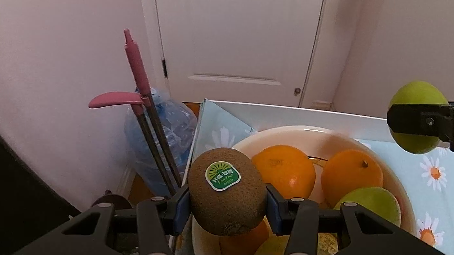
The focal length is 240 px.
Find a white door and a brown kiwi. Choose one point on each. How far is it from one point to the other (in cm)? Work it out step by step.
White door: at (241, 8), depth ≈ 99.2 cm
Brown kiwi: at (226, 191), depth ≈ 12.4 cm
Gap in the image plane ≈ 61.0 cm
Depth gap = 99.2 - 12.4 = 86.8 cm
Distance = √(gap in the image plane² + depth gap²) = √(61.0² + 86.8²) = 106.1 cm
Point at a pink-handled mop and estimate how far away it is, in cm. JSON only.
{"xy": [137, 66], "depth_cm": 34.2}
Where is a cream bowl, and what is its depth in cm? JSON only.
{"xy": [296, 132], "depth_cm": 24.2}
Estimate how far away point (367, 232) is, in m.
0.080
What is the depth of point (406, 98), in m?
0.130
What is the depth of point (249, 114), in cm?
26.5
